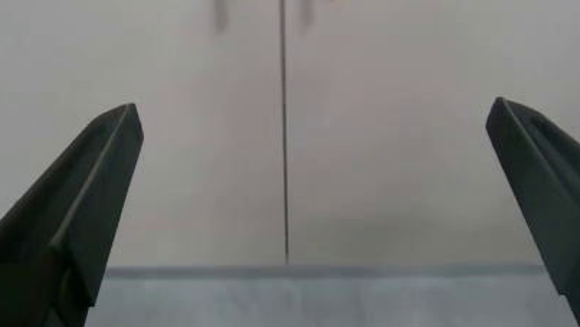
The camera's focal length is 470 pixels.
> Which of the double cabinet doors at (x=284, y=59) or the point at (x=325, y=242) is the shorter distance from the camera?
It looks like the double cabinet doors at (x=284, y=59) is nearer.
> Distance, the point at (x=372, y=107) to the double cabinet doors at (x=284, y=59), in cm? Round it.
It comes to 12 cm.
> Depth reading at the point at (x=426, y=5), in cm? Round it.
The depth is 44 cm.
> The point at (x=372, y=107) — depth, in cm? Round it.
Its depth is about 53 cm.
